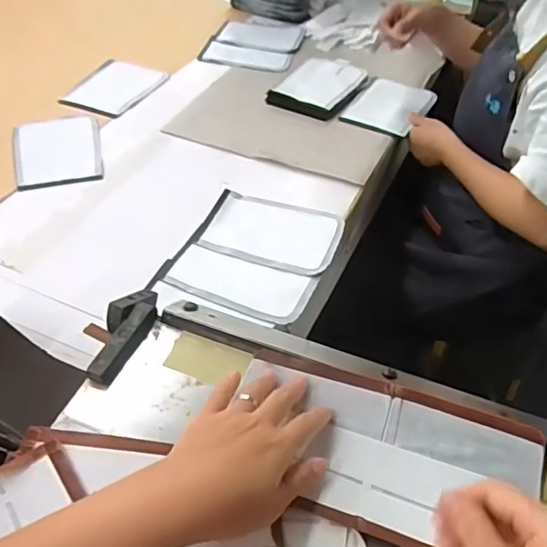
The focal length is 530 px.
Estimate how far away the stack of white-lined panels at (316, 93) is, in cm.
99.9
